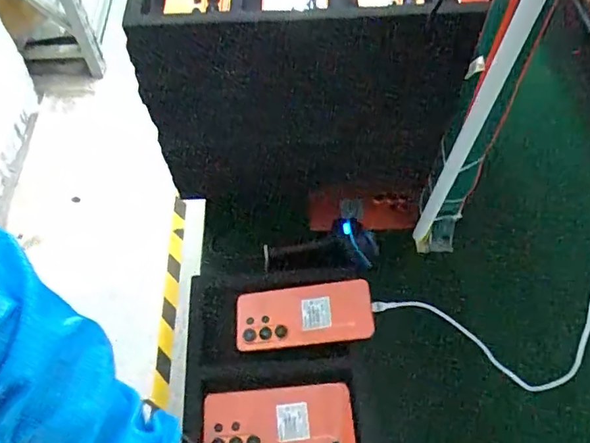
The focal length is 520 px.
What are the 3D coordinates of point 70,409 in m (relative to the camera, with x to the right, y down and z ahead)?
(-0.160, 0.134, 0.369)

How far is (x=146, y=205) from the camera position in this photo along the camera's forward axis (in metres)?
2.223

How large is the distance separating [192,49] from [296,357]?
0.389m

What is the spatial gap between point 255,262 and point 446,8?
416 mm

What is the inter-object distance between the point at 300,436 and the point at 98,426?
0.293 meters

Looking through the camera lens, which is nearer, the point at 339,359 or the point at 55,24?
the point at 339,359

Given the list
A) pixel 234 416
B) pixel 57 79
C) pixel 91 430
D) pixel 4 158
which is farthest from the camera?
pixel 57 79

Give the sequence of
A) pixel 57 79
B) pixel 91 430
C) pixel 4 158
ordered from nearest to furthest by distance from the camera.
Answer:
pixel 91 430 < pixel 4 158 < pixel 57 79

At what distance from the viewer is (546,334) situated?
2.672 feet

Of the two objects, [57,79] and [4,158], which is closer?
[4,158]

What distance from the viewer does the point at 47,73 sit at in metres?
2.019

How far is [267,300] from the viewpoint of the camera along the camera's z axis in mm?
689

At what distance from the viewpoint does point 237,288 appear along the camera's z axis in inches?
28.33

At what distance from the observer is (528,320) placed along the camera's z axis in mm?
827

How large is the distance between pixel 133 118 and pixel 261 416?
1793mm

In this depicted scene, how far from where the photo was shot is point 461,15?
23.84 inches

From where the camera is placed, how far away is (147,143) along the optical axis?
7.233ft

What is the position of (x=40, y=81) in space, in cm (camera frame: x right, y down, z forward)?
(-99.4, -54.7, 201.9)

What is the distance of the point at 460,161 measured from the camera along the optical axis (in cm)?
72.5

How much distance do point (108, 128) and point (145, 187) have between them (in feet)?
0.943

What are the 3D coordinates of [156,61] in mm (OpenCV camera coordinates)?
(-158, -183, 592)

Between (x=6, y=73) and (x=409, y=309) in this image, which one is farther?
(x=6, y=73)

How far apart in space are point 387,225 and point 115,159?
1611mm
